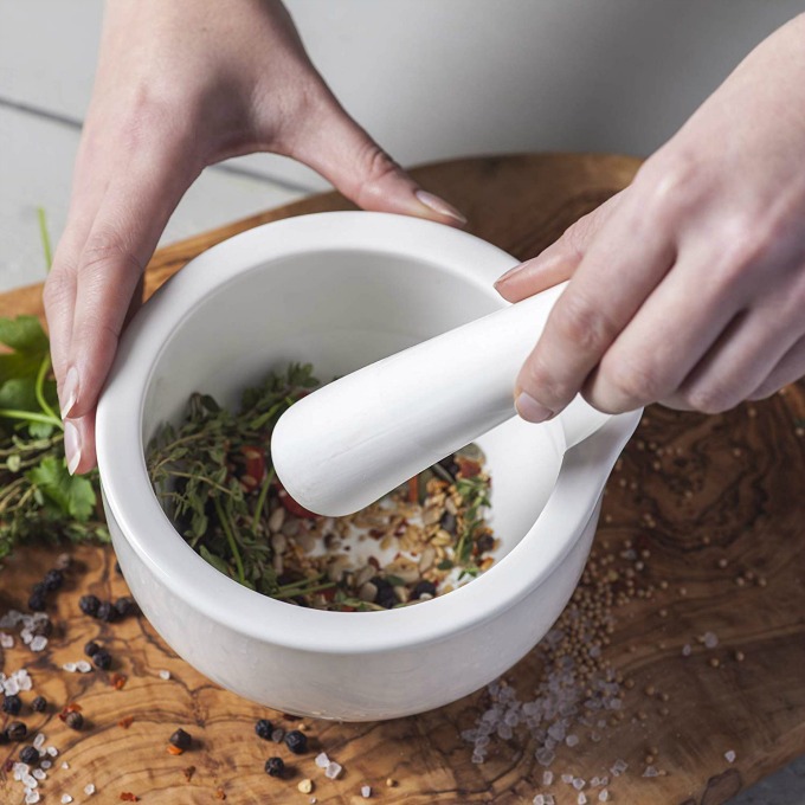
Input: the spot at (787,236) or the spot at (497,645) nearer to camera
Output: The spot at (787,236)
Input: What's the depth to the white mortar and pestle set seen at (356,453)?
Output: About 45.2 cm
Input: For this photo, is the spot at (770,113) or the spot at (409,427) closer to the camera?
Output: The spot at (770,113)
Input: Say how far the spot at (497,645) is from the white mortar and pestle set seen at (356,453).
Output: About 5.8 cm
